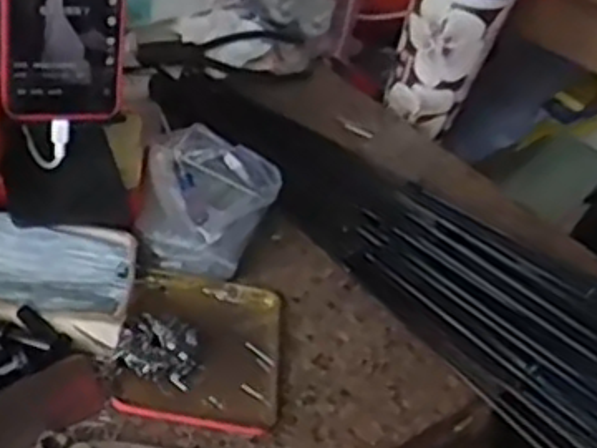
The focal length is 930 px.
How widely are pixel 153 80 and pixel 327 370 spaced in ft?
1.100

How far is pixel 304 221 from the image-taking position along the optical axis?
701mm

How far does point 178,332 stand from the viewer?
58.4cm

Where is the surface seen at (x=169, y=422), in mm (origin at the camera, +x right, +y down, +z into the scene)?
(-76, 119, 545)

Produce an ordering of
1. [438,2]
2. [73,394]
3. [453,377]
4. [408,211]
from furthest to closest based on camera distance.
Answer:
[438,2] → [408,211] → [453,377] → [73,394]

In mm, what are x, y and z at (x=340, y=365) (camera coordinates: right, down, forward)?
(26, 92, 613)

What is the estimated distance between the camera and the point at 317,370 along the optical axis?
0.606 metres

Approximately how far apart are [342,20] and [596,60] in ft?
1.013

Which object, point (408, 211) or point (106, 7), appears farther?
point (408, 211)

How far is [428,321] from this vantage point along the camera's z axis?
652mm

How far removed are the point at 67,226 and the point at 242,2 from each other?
35.7cm

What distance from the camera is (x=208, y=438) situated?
544 millimetres

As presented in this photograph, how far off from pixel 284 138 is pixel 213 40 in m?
0.152

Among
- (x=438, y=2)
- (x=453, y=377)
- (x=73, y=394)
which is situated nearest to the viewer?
(x=73, y=394)

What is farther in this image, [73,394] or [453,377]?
[453,377]

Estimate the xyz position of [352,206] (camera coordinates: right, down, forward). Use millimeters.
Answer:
(37, -12, 719)

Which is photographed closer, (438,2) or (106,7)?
(106,7)

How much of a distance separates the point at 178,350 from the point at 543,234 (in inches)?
12.56

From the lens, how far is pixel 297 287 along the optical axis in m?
0.665

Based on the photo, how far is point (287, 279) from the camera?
26.37 inches

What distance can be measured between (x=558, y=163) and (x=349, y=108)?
416mm

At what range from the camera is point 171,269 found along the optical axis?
63.6cm

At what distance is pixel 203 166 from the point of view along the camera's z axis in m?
0.697
